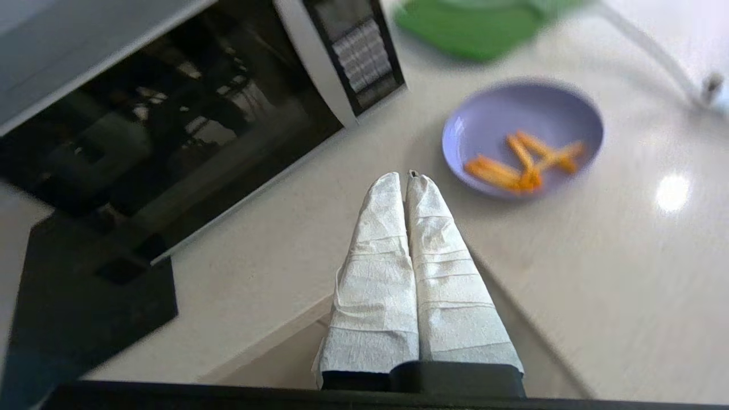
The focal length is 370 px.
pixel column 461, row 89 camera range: 577 mm
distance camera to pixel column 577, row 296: 378 mm
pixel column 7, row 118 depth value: 381 mm
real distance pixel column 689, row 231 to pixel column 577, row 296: 135 mm
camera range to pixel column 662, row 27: 510 mm
